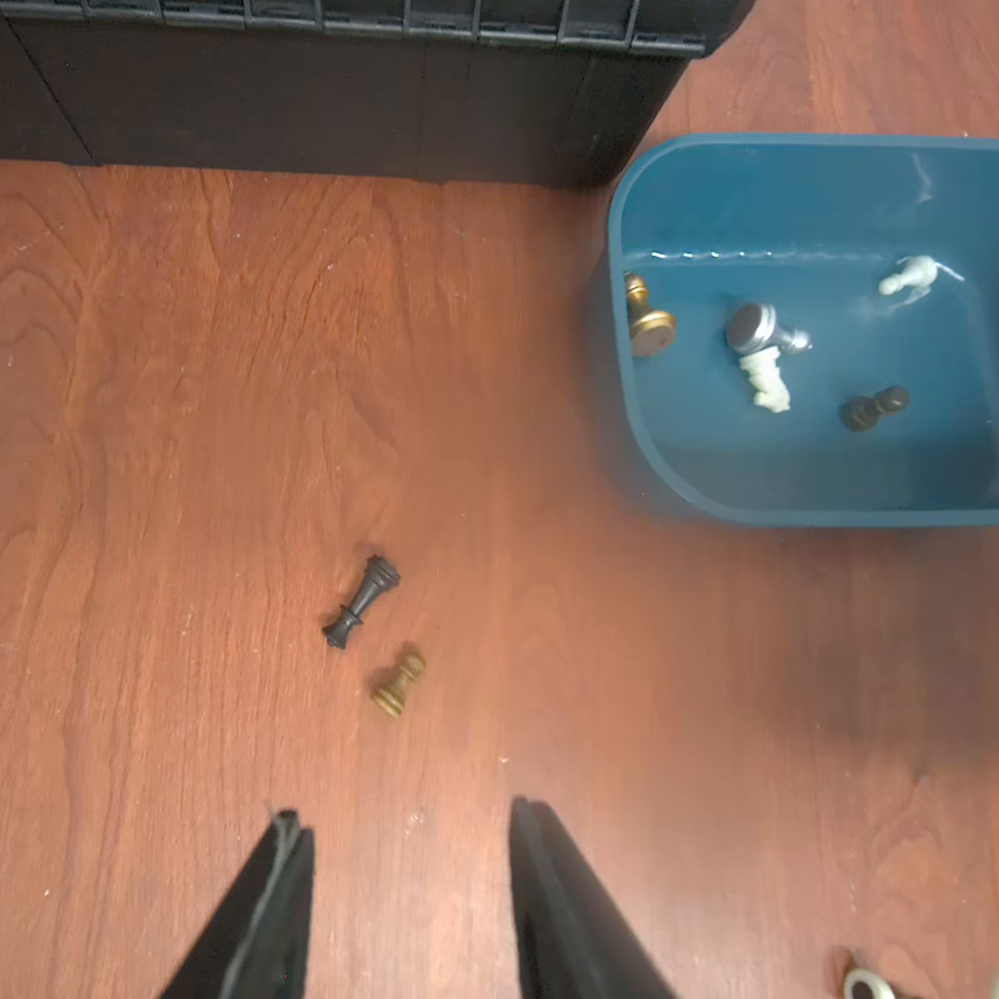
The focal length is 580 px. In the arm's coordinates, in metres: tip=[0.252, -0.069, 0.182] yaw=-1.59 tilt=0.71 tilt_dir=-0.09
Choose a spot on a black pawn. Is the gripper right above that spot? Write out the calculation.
Black pawn: pixel (876, 409)
Spot straight below the gripper: (397, 704)
Error right in the picture ≈ 0.240 m
Error up in the picture ≈ 0.131 m
Picture right, in the arm's axes = (cos(yaw), sin(yaw)) = (cos(-1.59), sin(-1.59)) = (-0.019, -1.000)
Picture up, in the arm's axes = (-sin(yaw), cos(yaw)) = (1.000, -0.019)
Move = error right · picture right + error up · picture up = 0.240 · (-0.019, -1.000) + 0.131 · (1.000, -0.019) = (0.126, -0.242) m
Goal = tip + move = (0.252, -0.069) + (0.126, -0.242) = (0.378, -0.311) m
Length of the move = √(0.126² + (-0.242)²) = 0.273 m
Lined up (within 0.02 m)? 0.273 ≥ 0.02, so no
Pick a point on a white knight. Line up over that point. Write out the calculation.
White knight: pixel (765, 387)
Spot straight below the gripper: (397, 704)
Error right in the picture ≈ 0.188 m
Error up in the picture ≈ 0.144 m
Picture right, in the arm's axes = (cos(yaw), sin(yaw)) = (cos(-1.59), sin(-1.59)) = (-0.019, -1.000)
Picture up, in the arm's axes = (-sin(yaw), cos(yaw)) = (1.000, -0.019)
Move = error right · picture right + error up · picture up = 0.188 · (-0.019, -1.000) + 0.144 · (1.000, -0.019) = (0.140, -0.191) m
Goal = tip + move = (0.252, -0.069) + (0.140, -0.191) = (0.392, -0.260) m
Length of the move = √(0.140² + (-0.191)²) = 0.237 m
Already lined up (within 0.02 m)? 0.237 ≥ 0.02, so no
